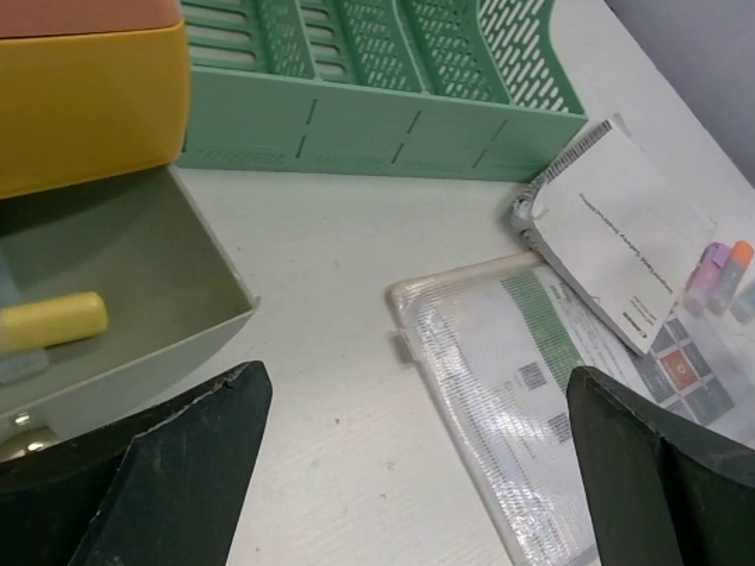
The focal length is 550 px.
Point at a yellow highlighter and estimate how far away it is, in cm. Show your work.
Position in the image: (49, 323)
Endpoints: (47, 300), (55, 344)
Apparent size = √((55 − 47)² + (344 − 300)²) = 45 px
Real size ≈ 2.3 cm
Depth = focal length × real size / apparent size = 550 × 2.3 / 45 = 28.1 cm
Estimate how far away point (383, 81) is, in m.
0.468
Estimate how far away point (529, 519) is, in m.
0.375
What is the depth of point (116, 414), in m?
0.284
